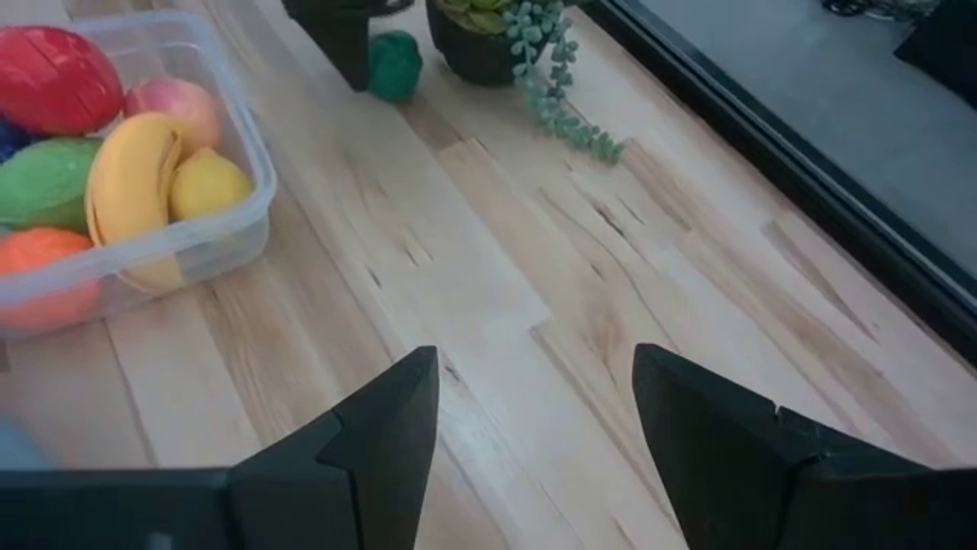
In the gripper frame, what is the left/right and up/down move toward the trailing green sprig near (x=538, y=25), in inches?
0.9 inches right, 4.0 inches up
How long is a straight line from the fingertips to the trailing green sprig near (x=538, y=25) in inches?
~12.3 inches
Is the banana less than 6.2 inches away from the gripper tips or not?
no
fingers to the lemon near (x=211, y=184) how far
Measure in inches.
~9.5 inches
